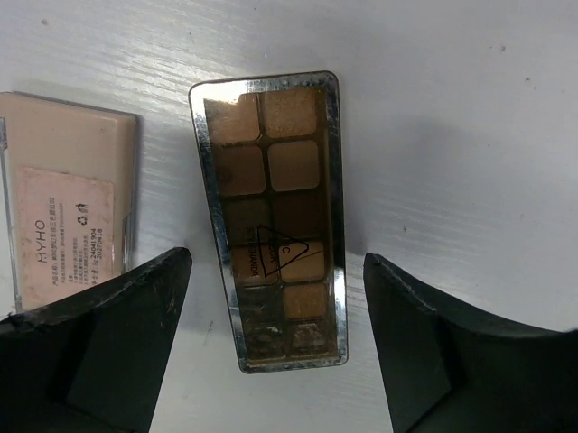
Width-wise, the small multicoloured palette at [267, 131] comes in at 5.3 centimetres.
